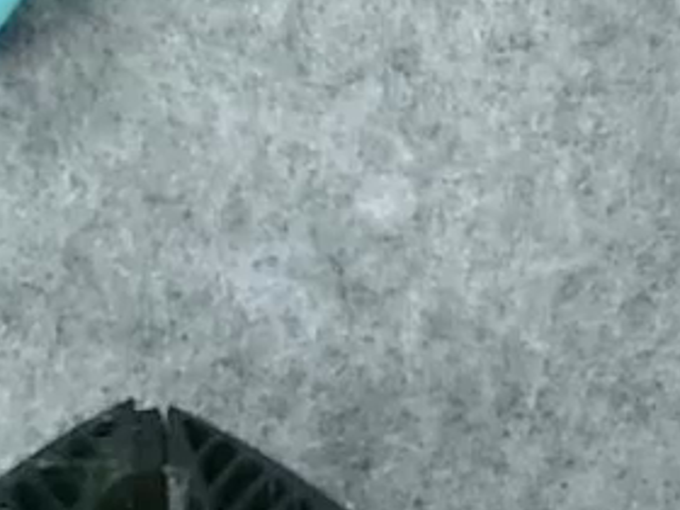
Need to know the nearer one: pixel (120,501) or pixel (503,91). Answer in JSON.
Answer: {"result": "pixel (120,501)"}
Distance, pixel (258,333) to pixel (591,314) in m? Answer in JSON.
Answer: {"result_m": 0.049}
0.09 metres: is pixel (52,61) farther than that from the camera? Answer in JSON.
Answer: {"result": true}
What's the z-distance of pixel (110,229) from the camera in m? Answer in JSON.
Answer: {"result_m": 0.154}
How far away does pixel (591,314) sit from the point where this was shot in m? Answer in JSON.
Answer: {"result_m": 0.167}
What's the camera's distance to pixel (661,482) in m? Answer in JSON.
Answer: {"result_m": 0.167}
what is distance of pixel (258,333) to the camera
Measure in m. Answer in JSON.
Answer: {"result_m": 0.157}
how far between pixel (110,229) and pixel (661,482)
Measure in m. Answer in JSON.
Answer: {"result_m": 0.089}
